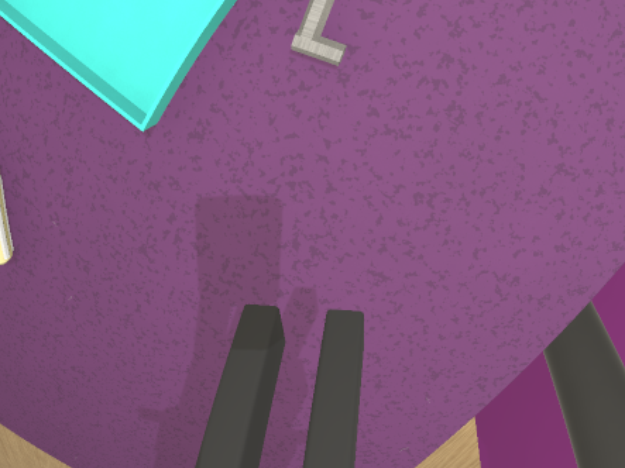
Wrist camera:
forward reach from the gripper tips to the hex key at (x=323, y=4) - 95 mm.
